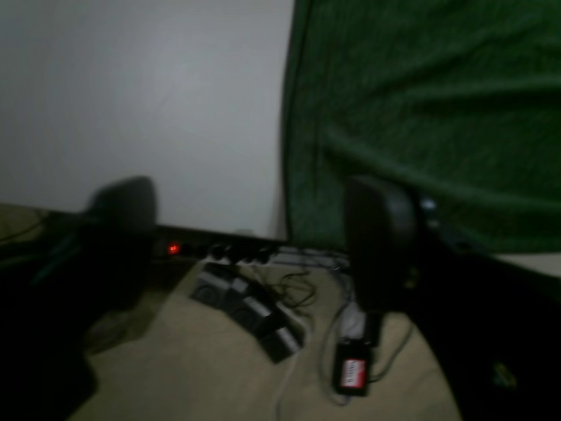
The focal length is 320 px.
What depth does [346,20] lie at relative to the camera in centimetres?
18.9

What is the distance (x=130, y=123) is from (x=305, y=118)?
0.102 m

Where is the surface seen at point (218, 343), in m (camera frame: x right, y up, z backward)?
(-0.173, -0.366, -0.858)

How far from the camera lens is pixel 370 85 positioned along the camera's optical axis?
0.625 ft

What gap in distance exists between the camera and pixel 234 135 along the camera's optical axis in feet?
0.607

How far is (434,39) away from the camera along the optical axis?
0.645 feet

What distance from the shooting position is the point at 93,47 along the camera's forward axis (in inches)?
6.88

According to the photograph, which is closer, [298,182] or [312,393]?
[298,182]

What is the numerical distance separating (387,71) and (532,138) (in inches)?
4.09

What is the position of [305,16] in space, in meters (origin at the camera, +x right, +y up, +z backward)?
(0.014, 0.112, -0.186)

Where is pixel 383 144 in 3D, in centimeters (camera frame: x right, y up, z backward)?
(6.0, 3.9, -19.2)

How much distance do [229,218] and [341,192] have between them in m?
0.068

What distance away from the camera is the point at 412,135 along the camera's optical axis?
0.194 m

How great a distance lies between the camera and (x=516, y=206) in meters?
0.207

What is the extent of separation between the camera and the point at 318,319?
0.884 meters

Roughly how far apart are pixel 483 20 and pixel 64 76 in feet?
0.826

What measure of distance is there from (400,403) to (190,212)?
1039 mm

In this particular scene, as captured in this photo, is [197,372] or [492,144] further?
[197,372]

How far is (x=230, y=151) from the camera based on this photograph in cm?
18.5

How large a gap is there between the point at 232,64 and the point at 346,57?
6.7 centimetres
